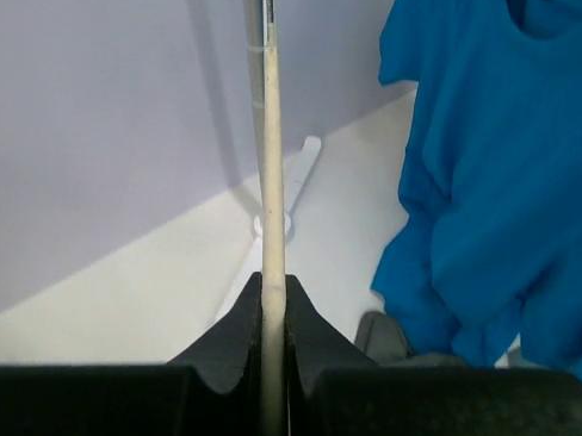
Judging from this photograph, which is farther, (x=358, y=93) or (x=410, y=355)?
(x=358, y=93)

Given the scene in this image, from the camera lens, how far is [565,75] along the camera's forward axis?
30.9cm

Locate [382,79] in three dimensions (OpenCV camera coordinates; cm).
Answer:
(12.5, -19.0, 64.3)

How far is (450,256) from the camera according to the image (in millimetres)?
518

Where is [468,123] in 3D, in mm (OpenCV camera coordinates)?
(183, -98, 484)

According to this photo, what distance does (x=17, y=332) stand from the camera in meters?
0.632

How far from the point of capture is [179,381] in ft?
0.131

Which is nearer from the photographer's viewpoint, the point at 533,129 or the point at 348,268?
the point at 533,129

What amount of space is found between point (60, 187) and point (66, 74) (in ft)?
0.498

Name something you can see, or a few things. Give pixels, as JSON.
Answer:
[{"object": "hanger", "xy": [271, 175]}]

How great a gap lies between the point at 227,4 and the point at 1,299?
501mm

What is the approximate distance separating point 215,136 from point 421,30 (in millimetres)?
302

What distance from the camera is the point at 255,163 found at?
750 millimetres

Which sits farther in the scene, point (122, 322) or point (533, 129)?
point (122, 322)

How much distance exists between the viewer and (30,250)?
2.001 feet

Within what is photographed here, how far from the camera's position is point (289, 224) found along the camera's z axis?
68.3 centimetres

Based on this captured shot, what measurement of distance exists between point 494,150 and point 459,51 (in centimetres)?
10.8

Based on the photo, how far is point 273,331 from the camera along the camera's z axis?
4.30 inches
